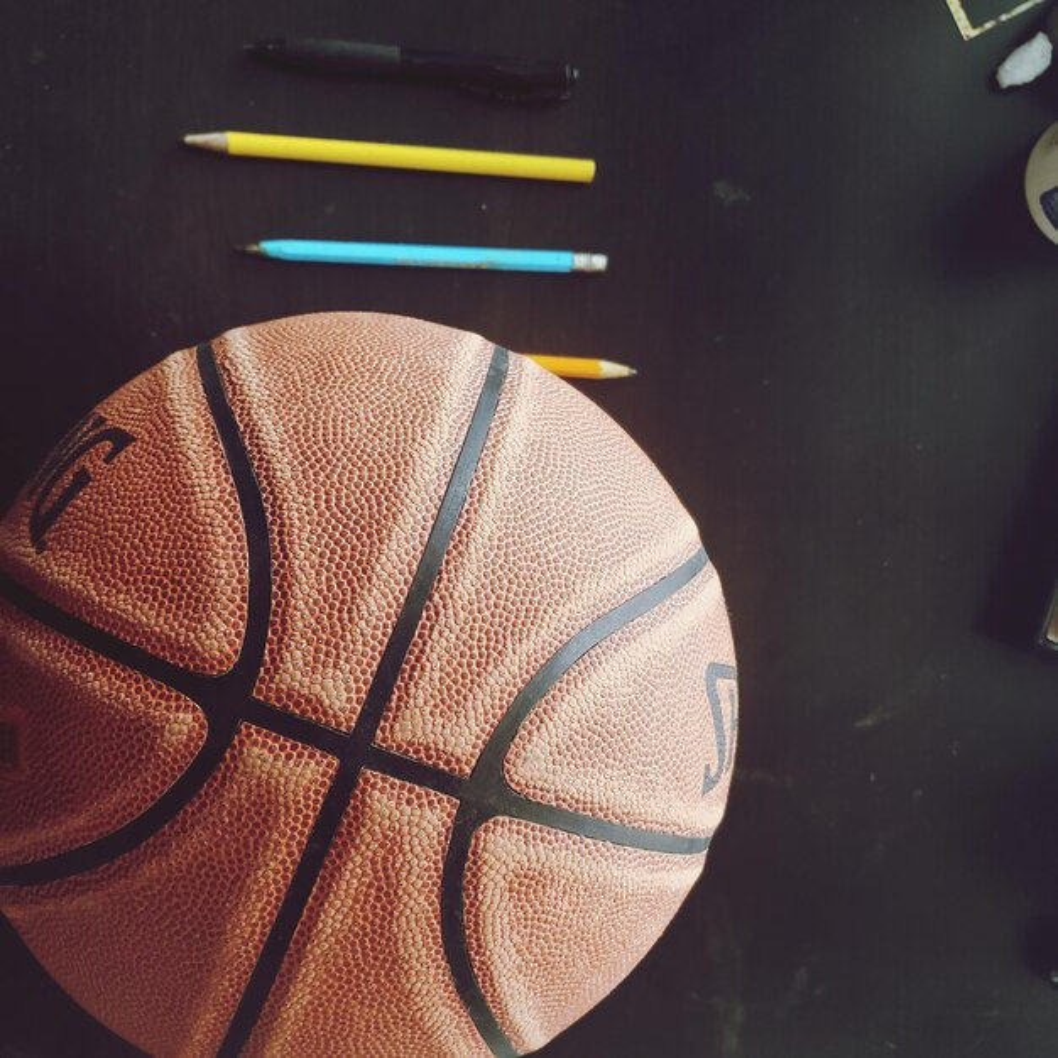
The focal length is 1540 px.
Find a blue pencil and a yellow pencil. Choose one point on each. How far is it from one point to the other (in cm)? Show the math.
Blue pencil: pixel (423, 256), depth: about 65.1 cm
Yellow pencil: pixel (394, 156), depth: about 64.8 cm
Gap in the image plane: about 4.3 cm
Depth gap = 65.1 - 64.8 = 0.3 cm
Straight-line distance = sqrt(gap in the image plane^2 + depth gap^2) = sqrt(4.3^2 + 0.3^2) = 4.3 cm
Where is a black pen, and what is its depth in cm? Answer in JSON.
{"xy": [423, 68], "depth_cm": 64.7}
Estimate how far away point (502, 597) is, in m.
0.493
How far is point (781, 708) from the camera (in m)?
0.698
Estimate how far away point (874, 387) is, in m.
0.689
